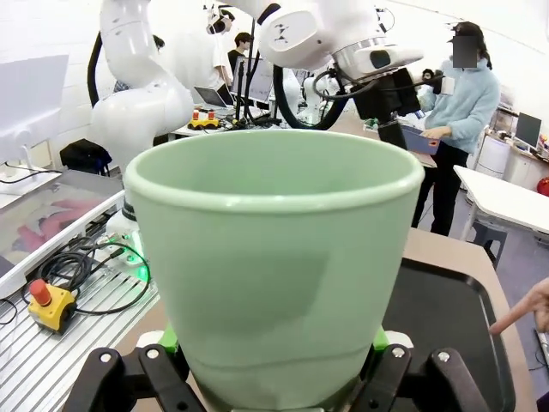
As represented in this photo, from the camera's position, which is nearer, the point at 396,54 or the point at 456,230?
the point at 396,54

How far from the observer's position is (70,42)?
197.3 cm

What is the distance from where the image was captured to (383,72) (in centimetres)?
36.8

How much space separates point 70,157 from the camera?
211.0cm

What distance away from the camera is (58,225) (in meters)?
0.687

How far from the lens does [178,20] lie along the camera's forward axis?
314.3cm

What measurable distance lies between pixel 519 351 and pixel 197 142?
57.6cm

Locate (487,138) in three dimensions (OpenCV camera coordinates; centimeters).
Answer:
(247.4, -86.2, 297.8)

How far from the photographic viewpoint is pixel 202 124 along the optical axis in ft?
5.646

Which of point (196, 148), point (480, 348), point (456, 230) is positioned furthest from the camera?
point (456, 230)

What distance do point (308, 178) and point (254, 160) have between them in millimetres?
23

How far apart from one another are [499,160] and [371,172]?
3.881 m

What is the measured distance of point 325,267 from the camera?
0.200 feet

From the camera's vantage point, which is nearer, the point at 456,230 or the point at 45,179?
the point at 45,179

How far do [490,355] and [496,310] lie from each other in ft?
0.444

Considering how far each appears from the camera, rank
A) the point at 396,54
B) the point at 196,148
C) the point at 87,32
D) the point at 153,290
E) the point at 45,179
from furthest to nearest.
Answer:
1. the point at 87,32
2. the point at 45,179
3. the point at 153,290
4. the point at 396,54
5. the point at 196,148

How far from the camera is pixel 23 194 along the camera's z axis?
31.99 inches

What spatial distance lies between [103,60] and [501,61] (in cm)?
533.1

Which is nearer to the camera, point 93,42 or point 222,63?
point 93,42

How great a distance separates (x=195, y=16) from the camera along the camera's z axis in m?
3.395

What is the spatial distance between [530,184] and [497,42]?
2.355m

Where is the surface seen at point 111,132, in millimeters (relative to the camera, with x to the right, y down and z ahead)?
(-301, -145, 500)

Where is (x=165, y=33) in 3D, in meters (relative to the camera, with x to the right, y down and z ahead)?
(-1.288, -2.059, 3.016)
